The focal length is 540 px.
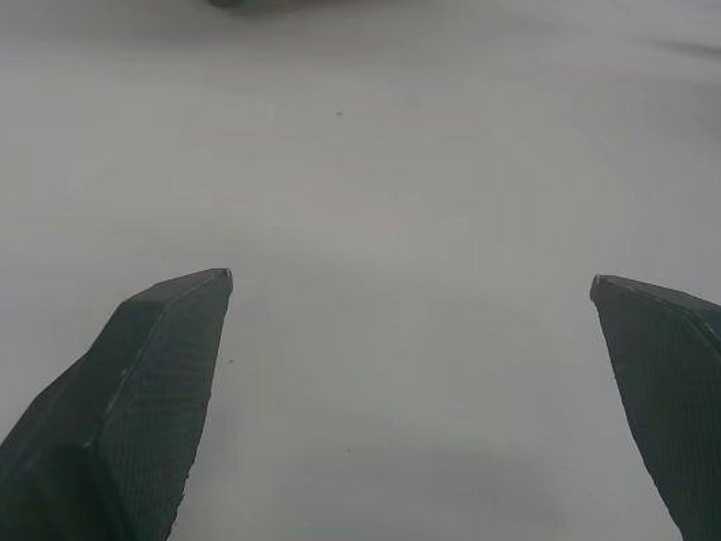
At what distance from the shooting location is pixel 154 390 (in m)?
0.07

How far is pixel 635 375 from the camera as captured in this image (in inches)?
3.35

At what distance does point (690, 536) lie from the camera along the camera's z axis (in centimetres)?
7.0

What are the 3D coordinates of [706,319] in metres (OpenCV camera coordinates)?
(0.047, 0.007, 0.071)

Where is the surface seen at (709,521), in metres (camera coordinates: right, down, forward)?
(0.044, 0.032, 0.067)

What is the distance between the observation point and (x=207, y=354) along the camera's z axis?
9.0 centimetres

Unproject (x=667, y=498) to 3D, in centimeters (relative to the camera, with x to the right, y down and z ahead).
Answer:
(4.3, 3.2, 7.5)

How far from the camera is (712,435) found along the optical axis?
0.07 m

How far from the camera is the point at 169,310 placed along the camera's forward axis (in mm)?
74

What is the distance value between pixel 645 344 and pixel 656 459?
1.7 cm

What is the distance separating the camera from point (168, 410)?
0.239ft

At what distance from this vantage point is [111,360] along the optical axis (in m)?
0.07

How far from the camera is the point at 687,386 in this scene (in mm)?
71

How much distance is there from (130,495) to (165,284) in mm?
34

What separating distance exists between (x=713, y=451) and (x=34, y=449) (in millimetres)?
79
